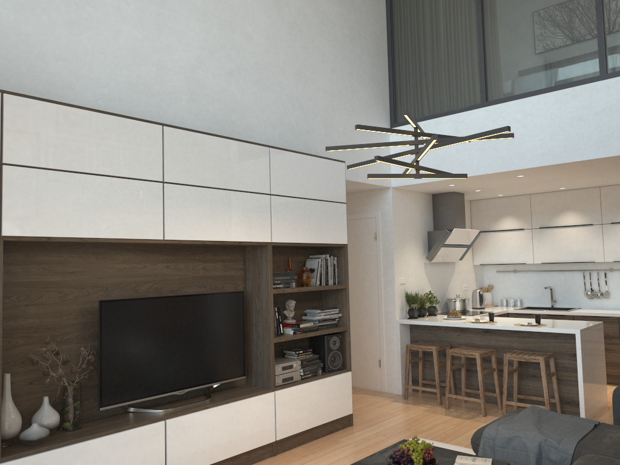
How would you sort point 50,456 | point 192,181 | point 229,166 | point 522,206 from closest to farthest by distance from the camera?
point 50,456, point 192,181, point 229,166, point 522,206

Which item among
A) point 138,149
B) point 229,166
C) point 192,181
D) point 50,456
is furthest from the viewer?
point 229,166

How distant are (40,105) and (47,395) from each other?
68.6 inches

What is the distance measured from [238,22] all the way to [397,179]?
102 inches

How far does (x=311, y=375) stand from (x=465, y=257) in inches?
149

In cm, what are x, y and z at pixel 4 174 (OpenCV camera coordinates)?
(-164, -31, 289)

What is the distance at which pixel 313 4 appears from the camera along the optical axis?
215 inches

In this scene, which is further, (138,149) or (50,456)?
(138,149)

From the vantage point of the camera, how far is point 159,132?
11.9 ft

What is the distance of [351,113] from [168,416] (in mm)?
3669

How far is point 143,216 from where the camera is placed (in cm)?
349

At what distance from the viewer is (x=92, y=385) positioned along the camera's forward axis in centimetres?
351

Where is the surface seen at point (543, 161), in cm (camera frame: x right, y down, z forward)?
(225, -68, 518)

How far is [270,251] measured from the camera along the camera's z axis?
4.35 meters

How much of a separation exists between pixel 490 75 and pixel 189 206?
3.60 meters

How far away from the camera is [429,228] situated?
6.94 m

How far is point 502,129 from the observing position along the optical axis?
2.71 metres

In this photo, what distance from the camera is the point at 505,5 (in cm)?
553

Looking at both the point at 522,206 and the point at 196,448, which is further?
the point at 522,206

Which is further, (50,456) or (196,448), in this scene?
(196,448)

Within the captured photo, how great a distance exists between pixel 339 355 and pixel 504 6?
391 centimetres

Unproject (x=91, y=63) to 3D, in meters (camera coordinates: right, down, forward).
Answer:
(-1.49, -1.15, 3.66)

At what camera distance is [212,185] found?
3.93 metres
